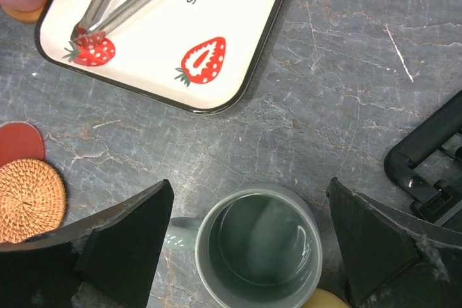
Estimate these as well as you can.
The brown wooden coaster at pixel x=24, y=199 sits toward which compass direction, west or east, if this photo was taken with the camera level and looking north?
=> west
Pushed sideways the long way to the frame's border, which border does the orange coaster at pixel x=28, y=17 hit, right or left?
=> right
